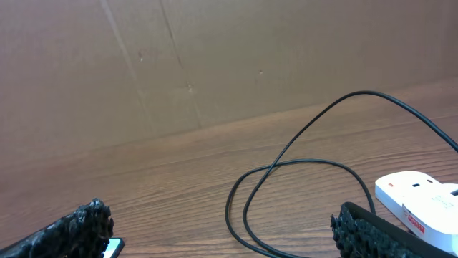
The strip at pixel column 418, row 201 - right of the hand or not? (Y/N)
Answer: Y
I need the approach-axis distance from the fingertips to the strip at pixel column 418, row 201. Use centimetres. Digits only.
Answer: 10.8
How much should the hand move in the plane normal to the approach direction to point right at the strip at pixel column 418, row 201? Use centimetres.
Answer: right 19.1 / down 9.0
